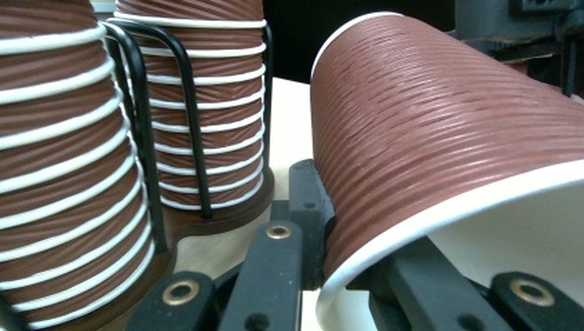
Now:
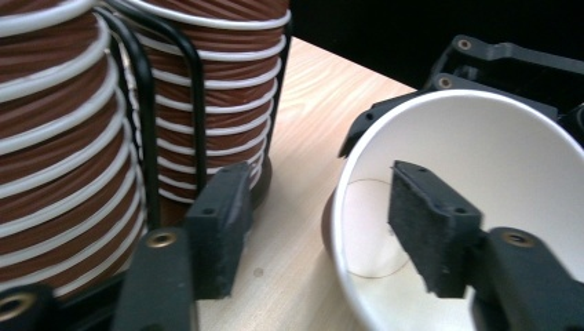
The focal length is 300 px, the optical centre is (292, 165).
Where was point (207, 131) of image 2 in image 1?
[201, 128]
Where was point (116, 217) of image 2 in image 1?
[115, 197]
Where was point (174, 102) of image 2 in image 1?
[168, 103]
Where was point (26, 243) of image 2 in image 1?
[29, 206]
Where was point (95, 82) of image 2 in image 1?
[93, 59]
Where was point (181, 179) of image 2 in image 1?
[181, 184]
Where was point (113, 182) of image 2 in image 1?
[112, 160]
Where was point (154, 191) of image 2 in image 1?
[153, 179]
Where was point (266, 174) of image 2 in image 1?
[268, 182]
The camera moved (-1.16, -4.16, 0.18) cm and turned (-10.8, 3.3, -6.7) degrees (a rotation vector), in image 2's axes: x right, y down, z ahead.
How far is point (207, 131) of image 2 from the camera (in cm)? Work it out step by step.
Match in image 1: (201, 128)
Lens distortion: small
Corrected for the turn = (201, 128) rotated by (10.8, -3.3, 6.7) degrees = (186, 55)
Parallax in y = 55 − 131 = -76 px
Pixels from centre = 55 − 165 = -110 px
Depth = (focal length × move down − pixels from centre × move ahead) / parallax = (300 × (-4.16) − (-110) × 0.18) / (-76) = (-1248 − (-19.8)) / (-76) = -1228.2 / (-76) = 16.2 cm
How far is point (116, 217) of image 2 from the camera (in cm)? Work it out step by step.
Match in image 1: (115, 197)
Lens distortion: small
Corrected for the turn = (115, 197) rotated by (10.8, -3.3, 6.7) degrees = (91, 118)
Parallax in y = 118 − 217 = -99 px
Pixels from centre = 118 − 165 = -47 px
Depth = (focal length × move down − pixels from centre × move ahead) / parallax = (300 × (-4.16) − (-47) × 0.18) / (-99) = (-1248 − (-8.46)) / (-99) = -1239.54 / (-99) = 12.5 cm
